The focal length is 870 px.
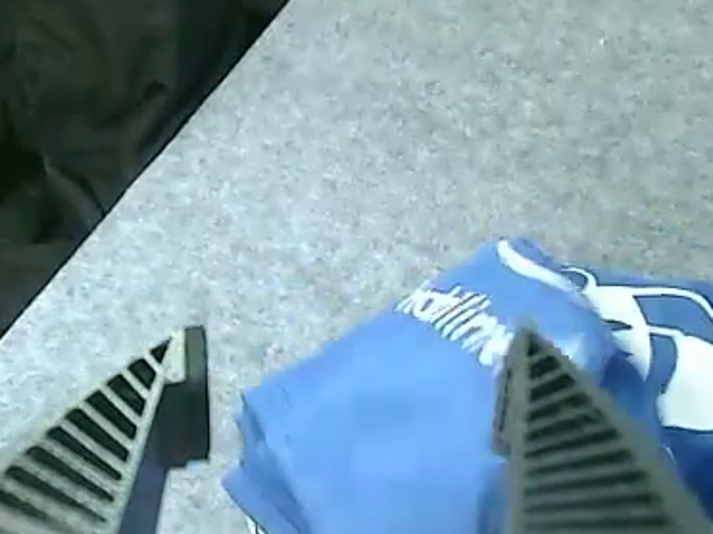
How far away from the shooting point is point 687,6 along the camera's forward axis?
448 millimetres

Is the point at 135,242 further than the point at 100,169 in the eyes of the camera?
No

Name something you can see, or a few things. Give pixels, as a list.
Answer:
- blue shirt [416, 454]

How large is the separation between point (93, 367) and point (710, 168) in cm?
30.6

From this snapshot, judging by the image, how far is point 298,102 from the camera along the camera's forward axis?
0.495 m

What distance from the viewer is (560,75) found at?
17.67 inches

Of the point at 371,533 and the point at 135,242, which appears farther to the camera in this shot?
the point at 135,242

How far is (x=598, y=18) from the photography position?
18.17 inches

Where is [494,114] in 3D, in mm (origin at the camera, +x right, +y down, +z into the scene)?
(70, -78, 448)

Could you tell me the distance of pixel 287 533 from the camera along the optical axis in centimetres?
31.4

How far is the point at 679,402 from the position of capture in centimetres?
30.6

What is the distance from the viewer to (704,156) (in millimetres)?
402

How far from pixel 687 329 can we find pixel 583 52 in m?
0.186

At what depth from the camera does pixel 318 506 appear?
0.303 m

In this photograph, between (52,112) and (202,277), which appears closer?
(202,277)

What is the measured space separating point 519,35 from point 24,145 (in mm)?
516

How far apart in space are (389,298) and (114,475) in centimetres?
31.5

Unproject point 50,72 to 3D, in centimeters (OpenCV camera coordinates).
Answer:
(-21.6, -13.8, 58.9)
